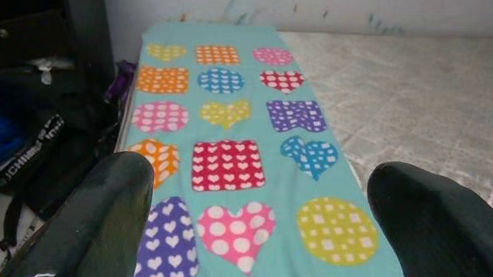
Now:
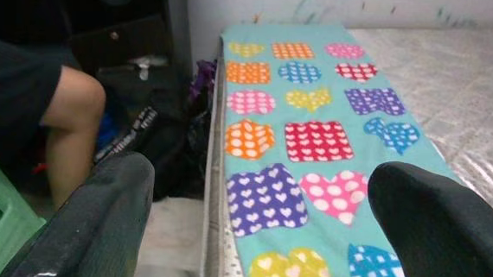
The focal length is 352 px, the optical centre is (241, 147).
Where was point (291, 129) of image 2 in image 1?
[201, 149]
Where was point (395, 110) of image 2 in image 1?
[317, 125]
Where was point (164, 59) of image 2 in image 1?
[70, 61]
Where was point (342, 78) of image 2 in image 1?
[265, 88]
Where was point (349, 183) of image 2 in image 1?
[255, 218]
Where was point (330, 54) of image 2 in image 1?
[257, 60]
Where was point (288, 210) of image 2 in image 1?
[178, 258]
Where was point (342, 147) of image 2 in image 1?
[253, 173]
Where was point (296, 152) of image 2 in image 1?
[201, 179]
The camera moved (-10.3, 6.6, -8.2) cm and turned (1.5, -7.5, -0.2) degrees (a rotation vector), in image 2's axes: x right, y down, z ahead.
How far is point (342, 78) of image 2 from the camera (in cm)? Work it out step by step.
Same point in image 1: (265, 88)
Lens distortion: small
With the camera's turn undone = (265, 88) rotated by (-1.5, 7.5, 0.2) degrees = (312, 97)
Parallax in x = 312 − 342 = -30 px
Pixels from centre = 312 − 241 = 71 px
Depth = (focal length × move right − pixels from centre × move ahead) ÷ parallax = (352 × (-10.3) − 71 × (-8.2)) ÷ (-30) = (-3625.6 − (-582.2)) ÷ (-30) = -3043.4 ÷ (-30) = 101.4 cm
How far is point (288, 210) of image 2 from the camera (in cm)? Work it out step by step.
Same point in image 1: (178, 258)
Lens distortion: small
With the camera's turn undone = (178, 258) rotated by (-1.5, 7.5, 0.2) degrees = (224, 266)
Parallax in x = 224 − 288 = -64 px
Pixels from centre = 224 − 241 = -17 px
Depth = (focal length × move right − pixels from centre × move ahead) ÷ parallax = (352 × (-10.3) − (-17) × (-8.2)) ÷ (-64) = (-3625.6 − 139.4) ÷ (-64) = -3765 ÷ (-64) = 58.8 cm
